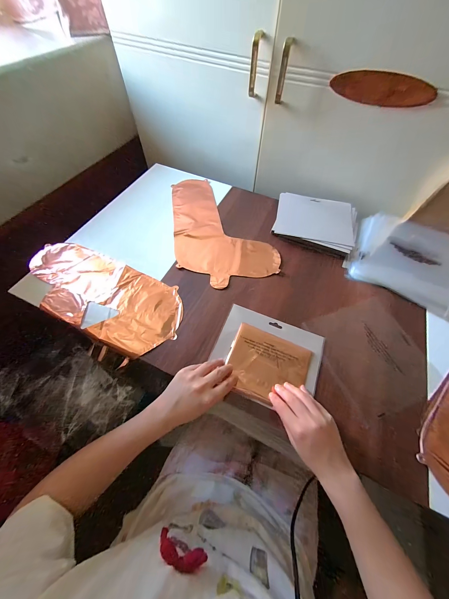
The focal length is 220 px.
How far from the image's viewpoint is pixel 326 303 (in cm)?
48.8

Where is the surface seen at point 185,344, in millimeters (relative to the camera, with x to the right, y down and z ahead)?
(-76, 89, 430)

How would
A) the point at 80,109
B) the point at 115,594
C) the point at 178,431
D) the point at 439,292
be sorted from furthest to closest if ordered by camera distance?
the point at 80,109
the point at 178,431
the point at 439,292
the point at 115,594

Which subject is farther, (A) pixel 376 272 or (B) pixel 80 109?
(B) pixel 80 109

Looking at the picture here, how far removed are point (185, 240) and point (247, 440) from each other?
21.14 inches

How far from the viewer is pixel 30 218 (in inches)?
25.62

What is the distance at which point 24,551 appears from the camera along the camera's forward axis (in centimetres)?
21.8

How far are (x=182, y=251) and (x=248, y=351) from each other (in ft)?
0.992

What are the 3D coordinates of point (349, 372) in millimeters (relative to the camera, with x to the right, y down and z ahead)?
(236, 138, 413)

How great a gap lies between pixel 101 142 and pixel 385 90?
110.7cm

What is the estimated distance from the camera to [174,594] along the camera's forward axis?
206 millimetres

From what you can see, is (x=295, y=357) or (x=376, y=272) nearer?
(x=295, y=357)

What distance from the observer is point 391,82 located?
17.22 inches

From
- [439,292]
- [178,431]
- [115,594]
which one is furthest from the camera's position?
[178,431]

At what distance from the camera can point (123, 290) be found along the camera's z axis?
49.3cm

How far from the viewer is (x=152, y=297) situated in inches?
19.10

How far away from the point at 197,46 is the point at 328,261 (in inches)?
31.53

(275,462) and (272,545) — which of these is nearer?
(272,545)

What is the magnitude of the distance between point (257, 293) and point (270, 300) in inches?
1.37

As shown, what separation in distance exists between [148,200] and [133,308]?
0.420 meters

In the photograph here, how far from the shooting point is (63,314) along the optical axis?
0.467 metres

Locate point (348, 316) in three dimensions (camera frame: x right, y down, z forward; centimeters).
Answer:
(26.6, 3.6, 46.9)

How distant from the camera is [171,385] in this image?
13.86 inches
